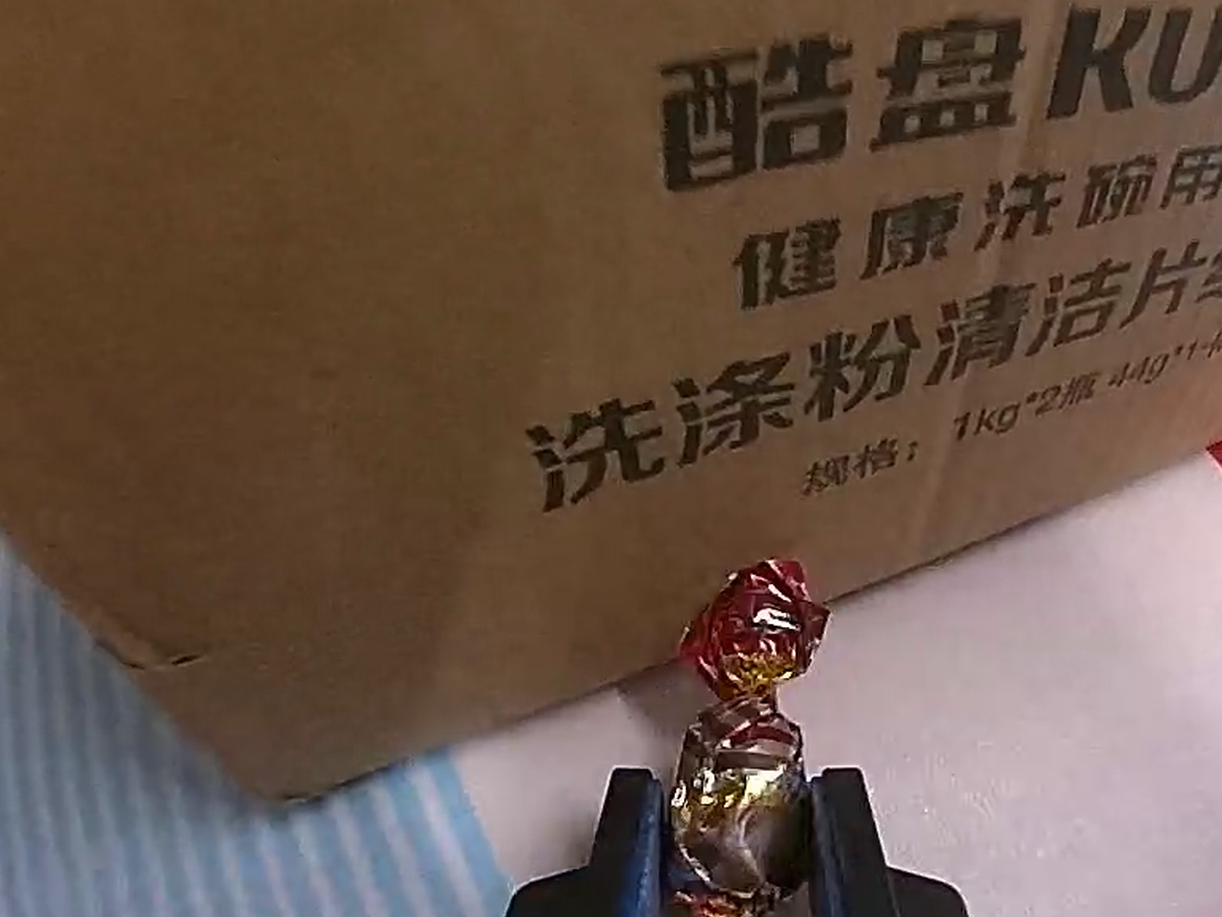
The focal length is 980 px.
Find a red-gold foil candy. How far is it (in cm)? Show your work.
Pixel: (758, 636)
Opposite edges: (708, 682), (807, 583)
Span in the image = √((807 - 708)² + (682 - 583)²) = 140 px
Actual span ≈ 1.8 cm
Distance = focal length · actual span / span in the image = 980 · 1.8 / 140 = 12.6 cm
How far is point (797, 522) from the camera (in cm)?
12.4
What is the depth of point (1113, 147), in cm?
9.0
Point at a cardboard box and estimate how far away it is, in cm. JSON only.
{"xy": [474, 61], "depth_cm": 5.9}
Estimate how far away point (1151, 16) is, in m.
0.077
